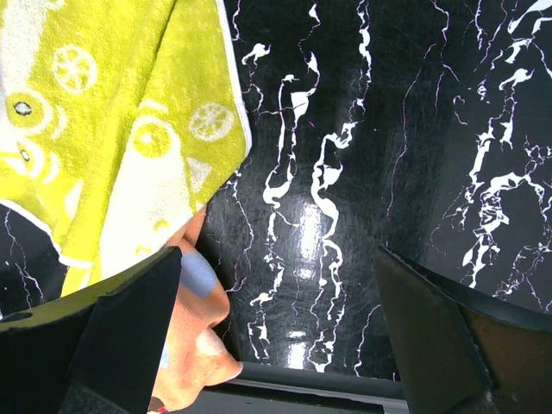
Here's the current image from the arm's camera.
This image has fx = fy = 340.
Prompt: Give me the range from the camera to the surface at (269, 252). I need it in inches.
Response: 11.8 in

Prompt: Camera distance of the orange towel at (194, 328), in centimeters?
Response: 27.8 cm

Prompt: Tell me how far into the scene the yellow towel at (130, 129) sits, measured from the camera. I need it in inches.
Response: 9.4 in

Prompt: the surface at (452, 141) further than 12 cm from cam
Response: yes

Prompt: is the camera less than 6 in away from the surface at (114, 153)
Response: no

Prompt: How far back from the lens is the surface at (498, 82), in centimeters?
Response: 24.3 cm

